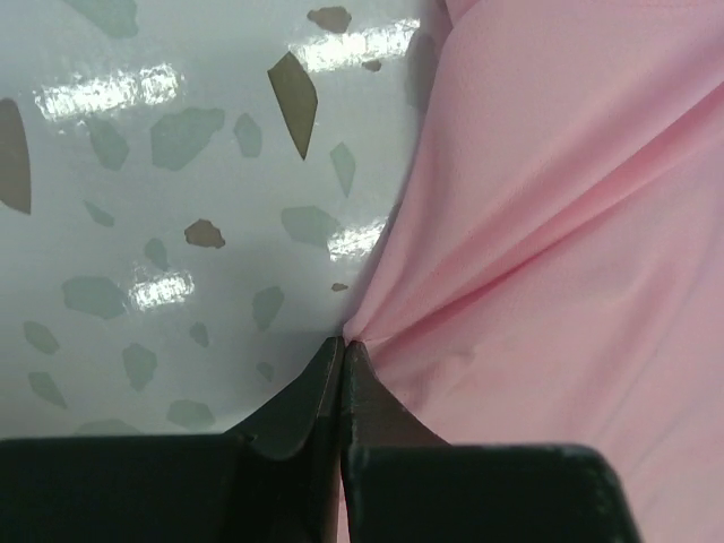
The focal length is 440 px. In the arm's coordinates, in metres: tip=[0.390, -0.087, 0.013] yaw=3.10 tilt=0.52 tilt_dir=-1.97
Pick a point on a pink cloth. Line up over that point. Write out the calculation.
Pink cloth: pixel (544, 302)
Where the gripper would land: (343, 344)
Error right in the image ≈ 0.072 m
Error up in the image ≈ 0.012 m
Image right, in the arm's axes = (cos(yaw), sin(yaw)) = (cos(3.10), sin(3.10)) = (-0.999, 0.042)
Image up, in the arm's axes = (-sin(yaw), cos(yaw)) = (-0.042, -0.999)
Move = error right * image right + error up * image up = 0.072 * (-0.999, 0.042) + 0.012 * (-0.042, -0.999) = (-0.072, -0.009) m
New position = tip + move = (0.390, -0.087) + (-0.072, -0.009) = (0.318, -0.096) m
Length of the move = sqrt((-0.072)^2 + (-0.009)^2) = 0.073 m
Lined up already (within 0.02 m)? 0.073 >= 0.02, so no
